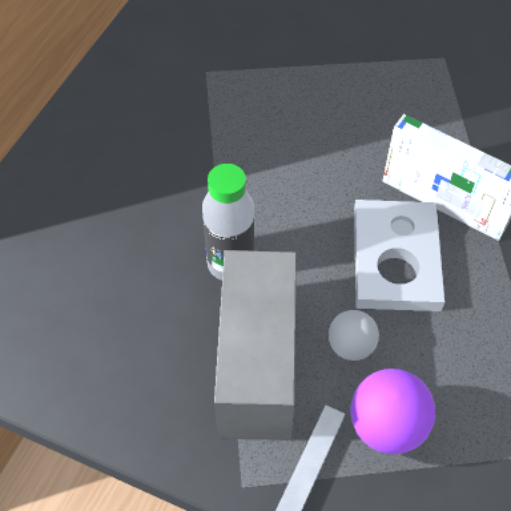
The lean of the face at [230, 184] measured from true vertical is 89°.
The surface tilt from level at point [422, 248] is 0°.
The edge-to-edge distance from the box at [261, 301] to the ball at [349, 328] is 3.0 centimeters.
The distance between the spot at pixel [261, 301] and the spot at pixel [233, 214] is 7.5 centimeters.
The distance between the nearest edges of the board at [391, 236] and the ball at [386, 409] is 7.7 centimeters.
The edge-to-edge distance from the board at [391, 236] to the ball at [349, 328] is 1.7 centimeters.
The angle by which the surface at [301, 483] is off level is 0°.
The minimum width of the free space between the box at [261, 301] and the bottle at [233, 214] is 1.5 centimeters.
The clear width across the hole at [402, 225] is 2.2 centimeters.
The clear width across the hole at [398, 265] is 3.8 centimeters.
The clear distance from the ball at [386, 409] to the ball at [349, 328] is 2.4 centimeters.
